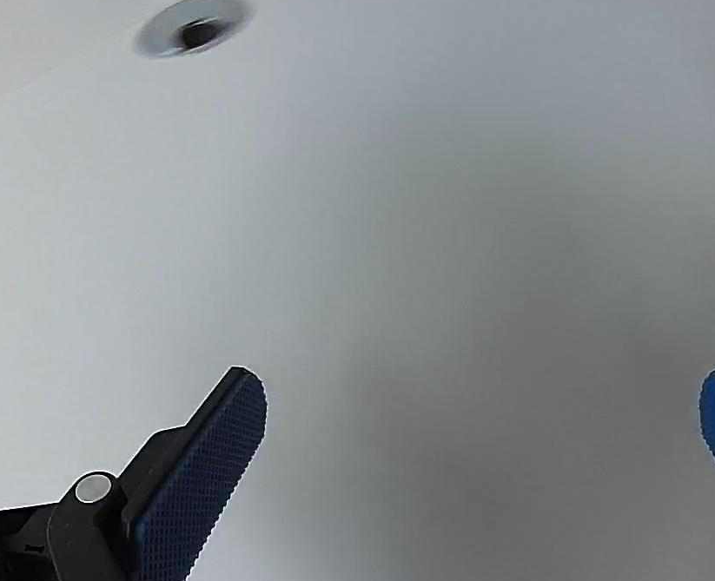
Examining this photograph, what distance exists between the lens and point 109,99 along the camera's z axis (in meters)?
0.228

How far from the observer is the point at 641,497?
0.133 metres

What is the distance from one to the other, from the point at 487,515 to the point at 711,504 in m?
0.070

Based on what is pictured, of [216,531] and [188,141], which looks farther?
[188,141]

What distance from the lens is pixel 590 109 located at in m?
0.211

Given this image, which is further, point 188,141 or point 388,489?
point 188,141

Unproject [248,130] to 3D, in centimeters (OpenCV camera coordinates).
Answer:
(-4.7, -6.4, 21.1)

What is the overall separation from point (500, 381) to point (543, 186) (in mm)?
80

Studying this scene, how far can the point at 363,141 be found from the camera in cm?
20.5

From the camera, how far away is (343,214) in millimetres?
188

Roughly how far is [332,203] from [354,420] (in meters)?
0.078

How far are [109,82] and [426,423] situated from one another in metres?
0.219

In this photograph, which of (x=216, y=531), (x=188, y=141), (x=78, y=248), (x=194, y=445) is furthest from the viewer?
(x=188, y=141)

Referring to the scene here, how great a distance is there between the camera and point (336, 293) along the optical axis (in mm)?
173

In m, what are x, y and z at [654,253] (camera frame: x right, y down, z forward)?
(0.107, -0.012, 0.173)

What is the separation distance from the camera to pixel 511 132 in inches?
8.07

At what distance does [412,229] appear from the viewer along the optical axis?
184 millimetres
